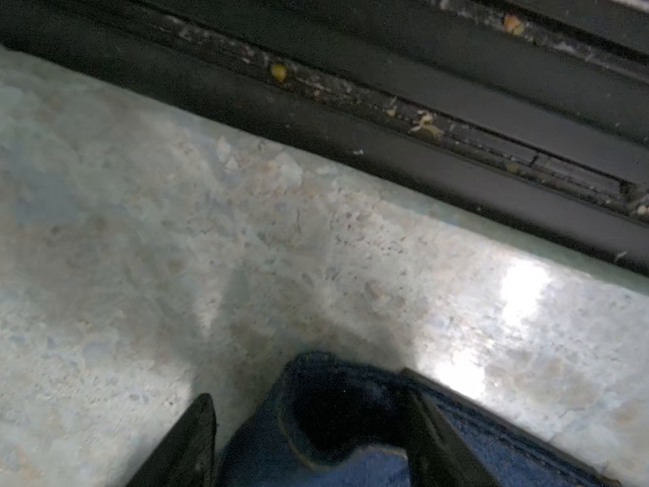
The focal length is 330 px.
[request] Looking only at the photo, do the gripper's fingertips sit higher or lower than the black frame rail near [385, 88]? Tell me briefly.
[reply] In the photo, the gripper's fingertips appear lower than the black frame rail near [385, 88].
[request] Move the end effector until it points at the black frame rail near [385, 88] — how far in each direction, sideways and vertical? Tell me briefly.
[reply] 0.8 inches right and 3.1 inches up, then it's aligned.
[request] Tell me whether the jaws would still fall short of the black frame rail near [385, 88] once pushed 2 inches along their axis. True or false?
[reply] False
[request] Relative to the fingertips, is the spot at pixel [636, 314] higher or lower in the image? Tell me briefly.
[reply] In the image, the spot at pixel [636, 314] appears higher than the fingertips.
